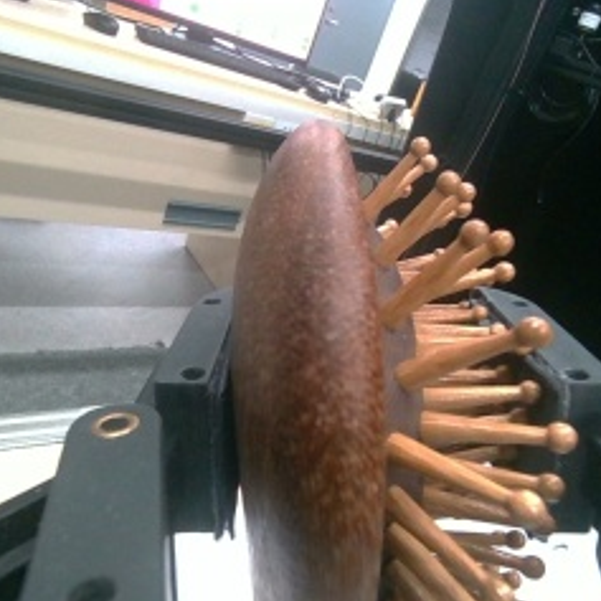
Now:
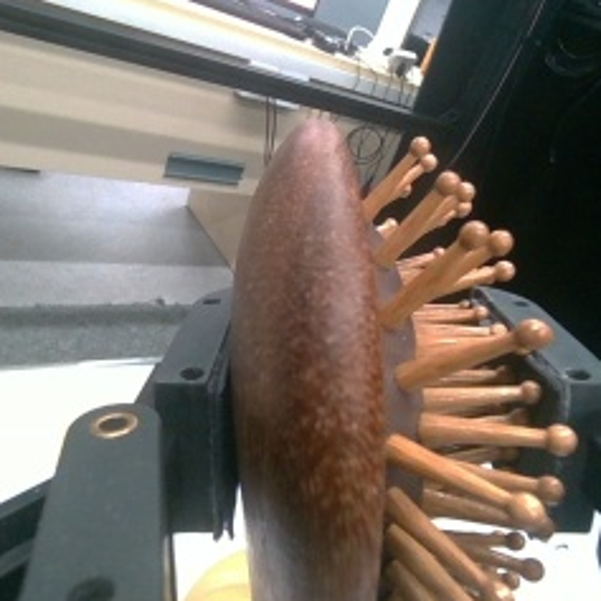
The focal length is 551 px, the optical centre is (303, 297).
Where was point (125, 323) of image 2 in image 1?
[126, 367]
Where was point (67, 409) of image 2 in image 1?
hidden
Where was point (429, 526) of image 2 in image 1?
moved
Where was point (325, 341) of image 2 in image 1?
moved
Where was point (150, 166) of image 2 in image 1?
[150, 213]
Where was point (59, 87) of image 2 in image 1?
[62, 142]
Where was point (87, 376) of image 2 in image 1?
hidden
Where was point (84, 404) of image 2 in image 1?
hidden
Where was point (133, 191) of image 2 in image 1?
[132, 233]
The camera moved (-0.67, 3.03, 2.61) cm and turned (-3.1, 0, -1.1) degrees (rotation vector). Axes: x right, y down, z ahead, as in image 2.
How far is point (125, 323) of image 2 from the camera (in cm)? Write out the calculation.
In image 1: (126, 367)
Lens distortion: small
With the camera's turn undone = (126, 367) rotated by (3.1, 0, 1.1) degrees = (126, 334)
Disparity in y = 334 − 323 = 11 px
Pixels from centre = 334 − 297 = 37 px
Depth = (focal length × move down − pixels from centre × move ahead) ÷ disparity = (551 × 3.03 − 37 × 2.61) ÷ 11 = (1669.53 − 96.57) ÷ 11 = 1572.96 ÷ 11 = 143.0 cm
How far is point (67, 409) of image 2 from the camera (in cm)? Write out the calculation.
In image 1: hidden, so can't triangulate
Depth ≈ 34.5 cm
